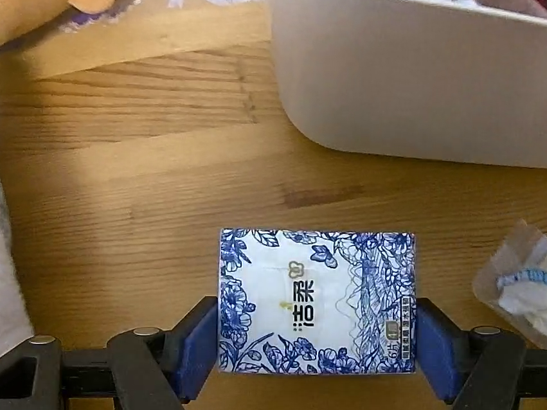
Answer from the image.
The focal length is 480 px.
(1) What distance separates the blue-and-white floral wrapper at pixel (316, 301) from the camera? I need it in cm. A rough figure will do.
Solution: 13 cm
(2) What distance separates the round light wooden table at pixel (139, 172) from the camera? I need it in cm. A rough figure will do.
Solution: 20 cm
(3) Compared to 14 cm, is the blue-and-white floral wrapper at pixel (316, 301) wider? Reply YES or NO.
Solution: NO
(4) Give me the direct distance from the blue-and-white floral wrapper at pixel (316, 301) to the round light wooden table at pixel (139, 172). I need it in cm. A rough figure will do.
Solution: 11 cm
